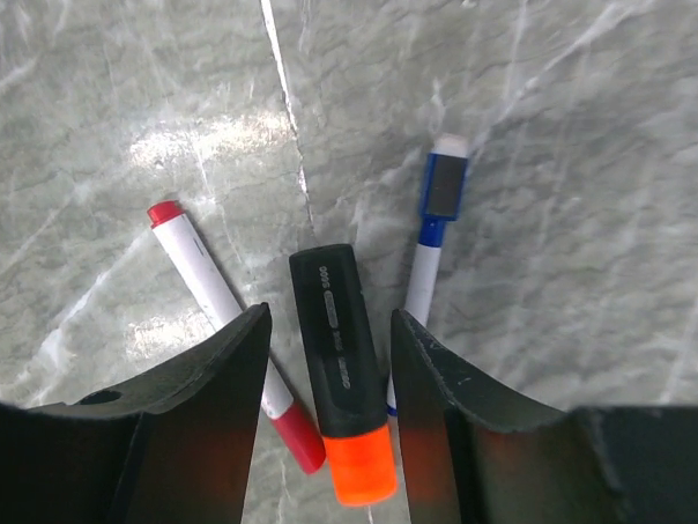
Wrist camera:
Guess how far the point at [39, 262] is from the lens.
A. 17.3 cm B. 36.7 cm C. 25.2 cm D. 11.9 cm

A

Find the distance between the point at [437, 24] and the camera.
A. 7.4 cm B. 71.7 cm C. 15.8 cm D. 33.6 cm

C

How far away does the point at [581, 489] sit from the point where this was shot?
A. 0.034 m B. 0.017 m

A

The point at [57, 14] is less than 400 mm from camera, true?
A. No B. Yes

B

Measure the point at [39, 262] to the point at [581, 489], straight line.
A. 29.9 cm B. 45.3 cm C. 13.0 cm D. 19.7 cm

D

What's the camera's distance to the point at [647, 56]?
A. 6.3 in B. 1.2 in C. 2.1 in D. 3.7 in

A

